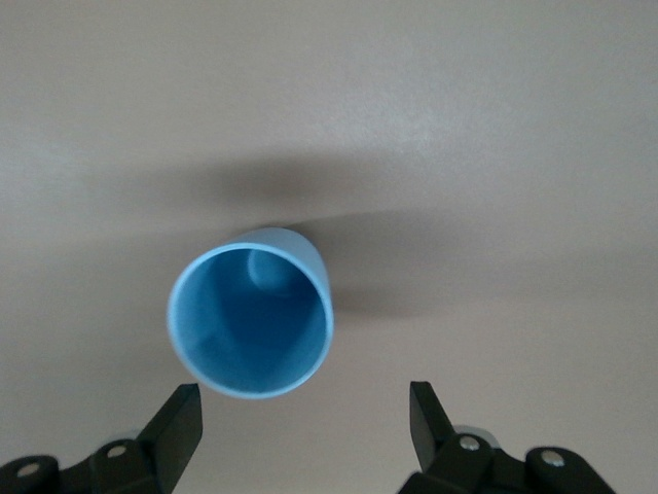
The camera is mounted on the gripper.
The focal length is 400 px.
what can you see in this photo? a blue cup on a plain pale surface, with two black gripper fingers at the bottom edge.
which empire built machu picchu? the inca empire built machu picchu in the 15th century.
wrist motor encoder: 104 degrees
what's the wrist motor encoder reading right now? 104 degrees
At what distance from the camera does the cup at x=253, y=324 appear (inches)? A rough figure will do. Leave out the unit. 10
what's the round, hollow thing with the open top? a blue cup
Which is closer: point x=471, y=379, point x=546, y=134? point x=546, y=134
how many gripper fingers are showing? there are two gripper fingers showing.
